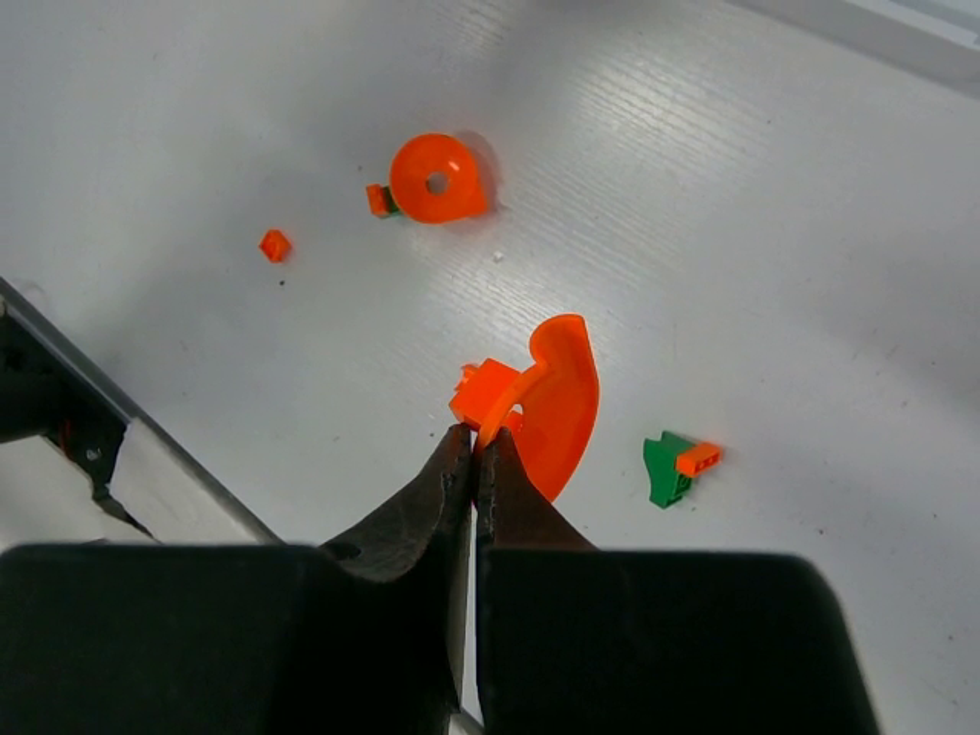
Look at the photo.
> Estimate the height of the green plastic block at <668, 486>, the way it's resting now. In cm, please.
It stands 2.0 cm high.
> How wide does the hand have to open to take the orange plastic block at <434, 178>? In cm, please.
About 4.8 cm.
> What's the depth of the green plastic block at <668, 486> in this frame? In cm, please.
Its depth is about 29.3 cm.
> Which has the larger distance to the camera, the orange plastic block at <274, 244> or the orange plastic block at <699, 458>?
The orange plastic block at <274, 244> sits farther back.
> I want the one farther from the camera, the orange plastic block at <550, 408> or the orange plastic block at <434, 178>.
Probably the orange plastic block at <434, 178>.
